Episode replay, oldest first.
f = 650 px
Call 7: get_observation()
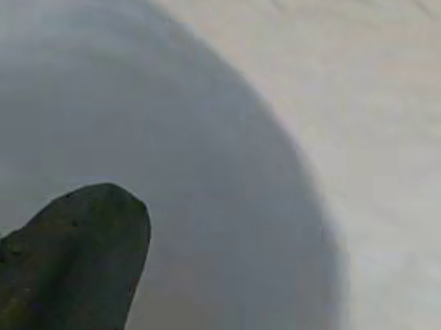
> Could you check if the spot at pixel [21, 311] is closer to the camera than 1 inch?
no
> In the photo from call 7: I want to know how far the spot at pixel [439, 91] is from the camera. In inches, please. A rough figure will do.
The spot at pixel [439, 91] sits 24 inches from the camera.
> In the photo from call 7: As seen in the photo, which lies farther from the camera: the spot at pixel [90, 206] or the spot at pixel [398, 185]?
Measured from the camera, the farther of the spot at pixel [90, 206] and the spot at pixel [398, 185] is the spot at pixel [398, 185].
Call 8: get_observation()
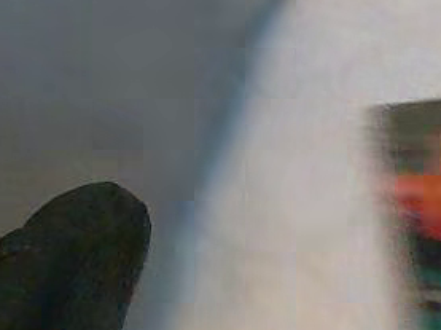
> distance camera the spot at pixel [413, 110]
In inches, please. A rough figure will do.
Looking through the camera, the spot at pixel [413, 110] is about 13 inches away.
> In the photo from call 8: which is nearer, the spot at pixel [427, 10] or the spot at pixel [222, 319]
Between the spot at pixel [427, 10] and the spot at pixel [222, 319], the one that comes first in depth is the spot at pixel [222, 319].
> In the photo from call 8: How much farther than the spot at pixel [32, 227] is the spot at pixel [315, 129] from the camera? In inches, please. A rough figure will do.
The difference in camera distance, the spot at pixel [315, 129] minus the spot at pixel [32, 227], is 9 inches.
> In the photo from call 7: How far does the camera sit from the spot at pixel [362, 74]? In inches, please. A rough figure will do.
The spot at pixel [362, 74] is at a depth of 26 inches.
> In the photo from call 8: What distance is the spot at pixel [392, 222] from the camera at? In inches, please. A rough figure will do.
The camera sees the spot at pixel [392, 222] at a depth of 11 inches.
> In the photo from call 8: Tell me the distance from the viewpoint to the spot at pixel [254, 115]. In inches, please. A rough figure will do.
The spot at pixel [254, 115] is at a depth of 13 inches.
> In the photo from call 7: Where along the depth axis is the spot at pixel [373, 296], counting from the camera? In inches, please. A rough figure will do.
Judging by eye, the spot at pixel [373, 296] is 15 inches from the camera.
